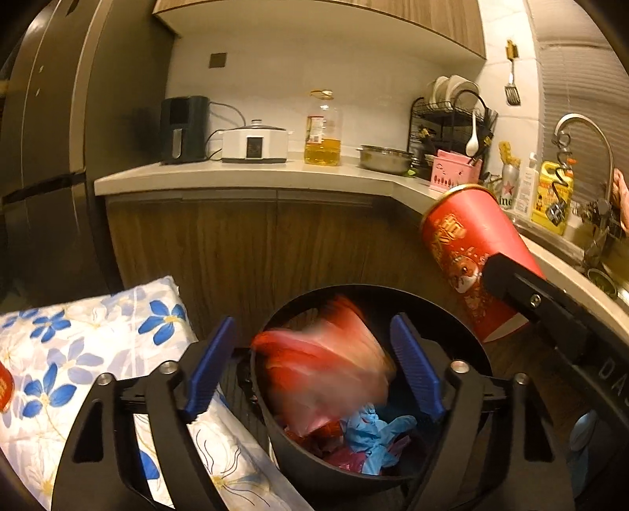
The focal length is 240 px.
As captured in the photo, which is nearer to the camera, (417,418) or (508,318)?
(508,318)

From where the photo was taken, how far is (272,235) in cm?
72.3

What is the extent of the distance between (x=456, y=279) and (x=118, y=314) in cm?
43.4

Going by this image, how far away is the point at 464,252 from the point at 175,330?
0.339 meters

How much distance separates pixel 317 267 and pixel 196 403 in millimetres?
732

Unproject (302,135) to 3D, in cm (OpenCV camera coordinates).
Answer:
(-4.9, -59.7, 108.8)

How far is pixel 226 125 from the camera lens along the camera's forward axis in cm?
100.3

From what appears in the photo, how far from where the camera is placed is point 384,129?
111.9 cm

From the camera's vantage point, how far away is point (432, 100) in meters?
0.854

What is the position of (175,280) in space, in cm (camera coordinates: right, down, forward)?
(-47.3, 8.0, 74.3)

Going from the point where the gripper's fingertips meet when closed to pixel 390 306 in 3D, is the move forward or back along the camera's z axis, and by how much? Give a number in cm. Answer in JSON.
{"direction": "forward", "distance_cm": 15.9}

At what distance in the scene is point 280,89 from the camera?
0.973 meters

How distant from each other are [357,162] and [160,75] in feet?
3.703

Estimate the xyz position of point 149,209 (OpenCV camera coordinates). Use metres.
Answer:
(-0.509, -0.150, 0.626)

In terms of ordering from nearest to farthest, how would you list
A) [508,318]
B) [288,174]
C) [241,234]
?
[508,318] → [288,174] → [241,234]

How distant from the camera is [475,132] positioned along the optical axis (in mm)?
705

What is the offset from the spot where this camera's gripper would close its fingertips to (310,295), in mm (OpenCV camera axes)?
(-3, 8, 137)

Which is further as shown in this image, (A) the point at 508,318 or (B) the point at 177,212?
(B) the point at 177,212

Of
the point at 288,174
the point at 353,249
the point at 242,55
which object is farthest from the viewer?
the point at 242,55

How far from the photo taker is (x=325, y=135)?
0.910m

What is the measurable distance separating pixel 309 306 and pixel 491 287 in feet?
0.677

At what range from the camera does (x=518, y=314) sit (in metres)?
0.086

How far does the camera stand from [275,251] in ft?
2.451

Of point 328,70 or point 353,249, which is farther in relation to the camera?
point 328,70

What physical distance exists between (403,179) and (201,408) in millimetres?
896

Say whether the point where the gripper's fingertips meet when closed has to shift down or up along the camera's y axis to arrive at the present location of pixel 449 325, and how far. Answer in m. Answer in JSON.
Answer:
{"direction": "down", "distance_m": 0.044}

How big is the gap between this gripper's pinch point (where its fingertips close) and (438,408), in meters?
0.084
